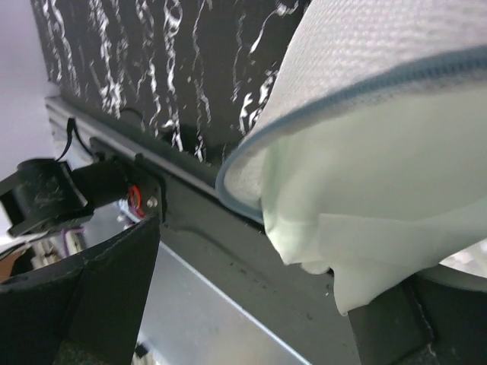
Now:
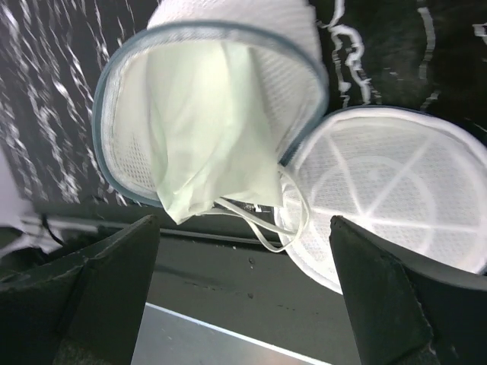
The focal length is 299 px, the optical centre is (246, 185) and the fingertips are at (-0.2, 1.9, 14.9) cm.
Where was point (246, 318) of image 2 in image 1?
[293, 330]
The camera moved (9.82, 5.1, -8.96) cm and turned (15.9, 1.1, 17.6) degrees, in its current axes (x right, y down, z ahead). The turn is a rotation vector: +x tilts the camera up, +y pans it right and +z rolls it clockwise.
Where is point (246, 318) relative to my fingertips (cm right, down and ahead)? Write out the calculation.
Match in image 1: (293, 330)
Lens distortion: small
Without the rotation = (293, 330) rotated by (-15.9, -1.1, -17.6) degrees = (359, 423)
Parallax in x = 359 − 246 = 113 px
Pixels from centre = 359 − 246 = 113 px
Depth = (focal length × move right − pixels from centre × move ahead) / parallax = (299 × 9.82 − 113 × (-8.96)) / 113 = (2936.18 − (-1012.48)) / 113 = 3948.66 / 113 = 34.9 cm
Right of the camera = (x − centre x) × depth / focal length = (246 − 246) × 34.9 / 299 = 0.0 cm
Down from the camera = (y − centre y) × depth / focal length = (318 − 185) × 34.9 / 299 = 15.5 cm
From the fingertips = (right, down, depth) − fingertips = (0.0, 15.5, 34.9) − (-0.2, 1.9, 14.9) = (0.2, 13.6, 20.0) cm
Between the fingers? no
